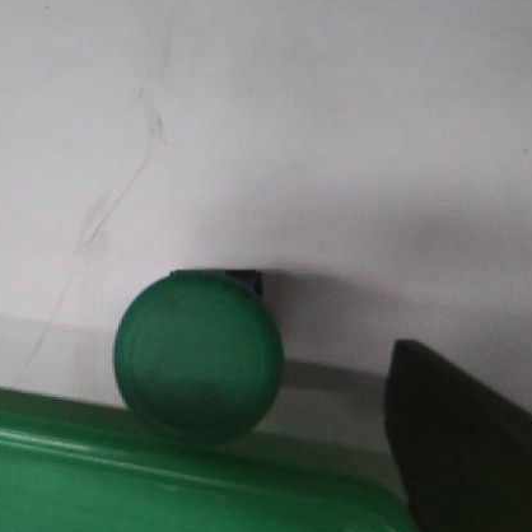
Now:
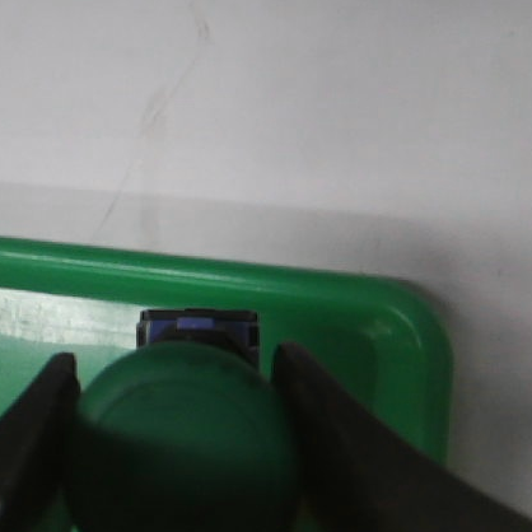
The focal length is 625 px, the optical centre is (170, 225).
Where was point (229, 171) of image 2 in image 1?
hidden
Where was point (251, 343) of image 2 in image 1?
moved
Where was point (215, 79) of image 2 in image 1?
[169, 186]
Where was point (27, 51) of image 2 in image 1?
out of view
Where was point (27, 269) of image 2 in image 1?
out of view
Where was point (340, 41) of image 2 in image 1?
[319, 147]
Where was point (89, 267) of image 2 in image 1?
[5, 436]
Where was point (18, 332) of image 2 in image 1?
out of view
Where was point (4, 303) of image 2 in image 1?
out of view
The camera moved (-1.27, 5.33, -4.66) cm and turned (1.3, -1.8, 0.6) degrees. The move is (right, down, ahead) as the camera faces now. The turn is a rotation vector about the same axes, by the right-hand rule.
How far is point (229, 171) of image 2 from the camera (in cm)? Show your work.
In image 1: hidden, so can't triangulate
Depth by eye ~ 26.1 cm
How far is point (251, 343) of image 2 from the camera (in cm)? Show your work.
In image 1: it moved, so can't triangulate
Depth by eye ~ 14.9 cm
